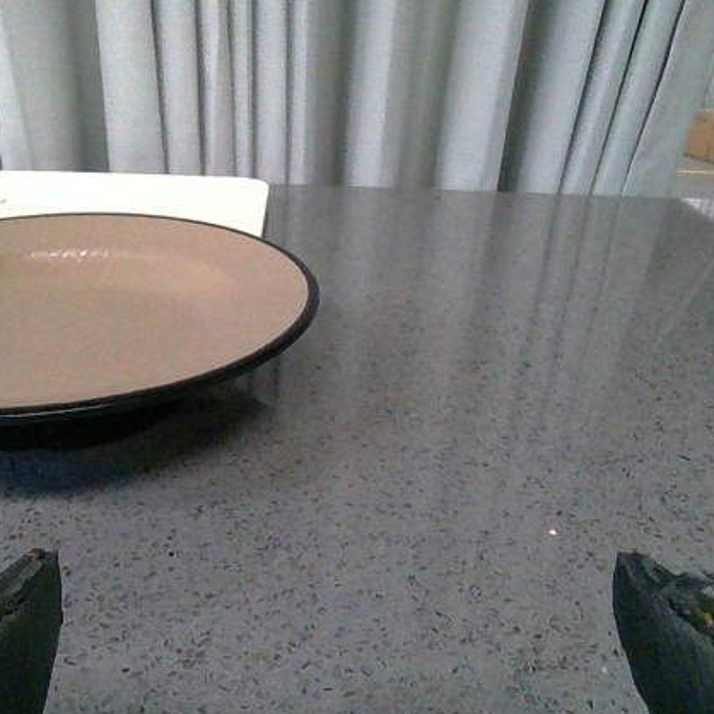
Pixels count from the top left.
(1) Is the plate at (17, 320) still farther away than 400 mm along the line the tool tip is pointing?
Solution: No
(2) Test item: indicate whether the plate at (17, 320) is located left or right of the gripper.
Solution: Easy: left.
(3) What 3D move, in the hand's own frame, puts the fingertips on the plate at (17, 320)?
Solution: The gripper should go 127 mm left, 51 mm down and 225 mm forward.
